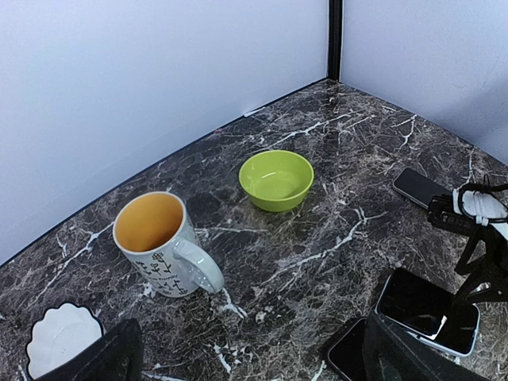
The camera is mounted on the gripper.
Q1. Suppose a toy car drives from the phone seen at (429, 305) straight to the photo's right side. Does it have to cross the middle of the photo?
A1. no

Q2. Compared with the spot now at the image centre, does the phone seen at (429, 305) slip out of the picture later or earlier when the camera turns right?
A2. later

Q3. To reach the white scalloped dish seen at (59, 340) from the image centre, should the gripper move away from or towards the image's right edge?
A3. away from

